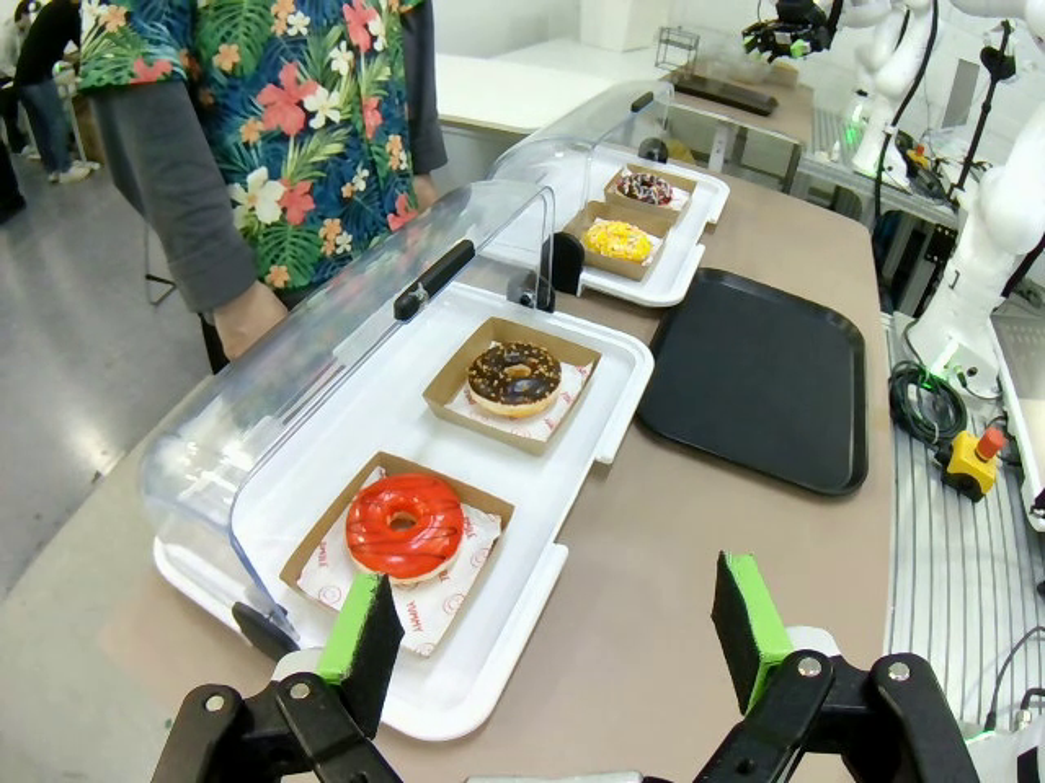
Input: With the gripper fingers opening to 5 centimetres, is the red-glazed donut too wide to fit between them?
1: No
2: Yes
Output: 2
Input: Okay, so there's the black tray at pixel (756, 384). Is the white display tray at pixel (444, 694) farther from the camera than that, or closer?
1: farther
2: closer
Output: 2
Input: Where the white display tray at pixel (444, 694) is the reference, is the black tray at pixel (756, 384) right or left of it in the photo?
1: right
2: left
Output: 1
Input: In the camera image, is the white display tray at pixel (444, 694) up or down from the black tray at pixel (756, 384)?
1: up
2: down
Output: 2
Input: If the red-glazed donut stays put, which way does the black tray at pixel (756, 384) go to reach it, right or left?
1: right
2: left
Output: 2
